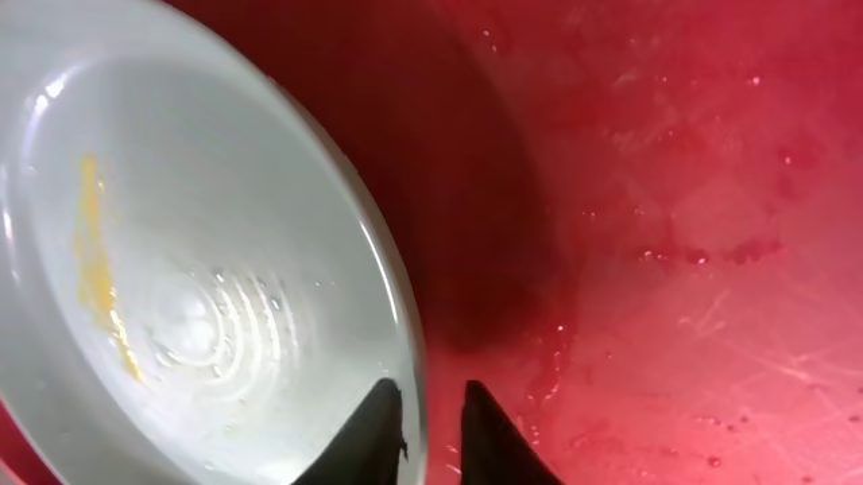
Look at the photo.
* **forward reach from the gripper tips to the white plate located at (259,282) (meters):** 0.038
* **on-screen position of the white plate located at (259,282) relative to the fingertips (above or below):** above
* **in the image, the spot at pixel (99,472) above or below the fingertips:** below
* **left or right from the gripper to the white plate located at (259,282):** left
